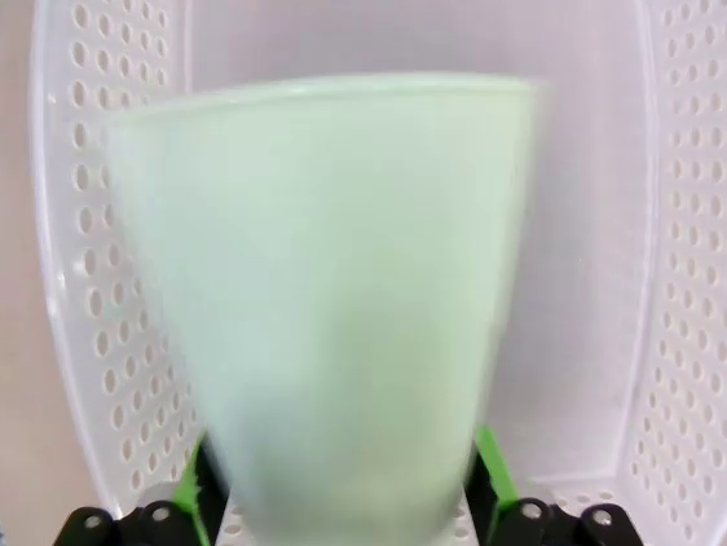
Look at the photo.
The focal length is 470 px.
The range from the camera to the surface at (251, 251) is 3 in.
For the surface at (540, 3) versus the surface at (141, 289), closer to the camera is the surface at (141, 289).
The range offset of the surface at (584, 471) beyond the surface at (193, 237) is 4 in.
From the viewpoint of this photo, the surface at (342, 7) is 7 in away.
